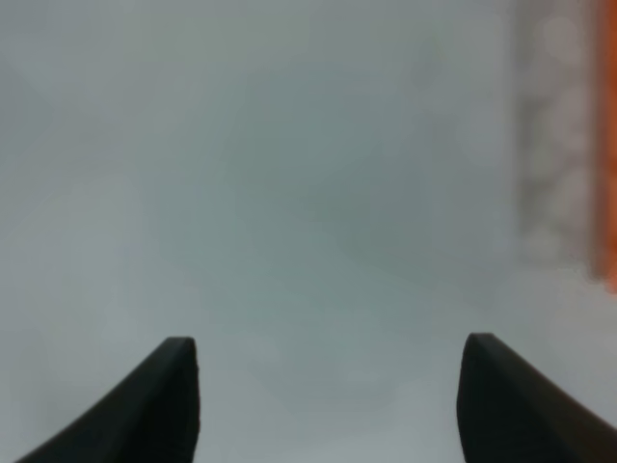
the point at 459,237 distance from lens - 28.3cm
the point at 373,232 depth estimate - 28.2cm
lens-to-point at 258,368 distance - 29.9cm
depth of the point at 358,298 - 29.1cm
the point at 207,443 distance from lens - 30.8cm
lens-to-point at 148,195 distance - 27.5cm
sensor-to-point at 332,169 distance - 27.4cm
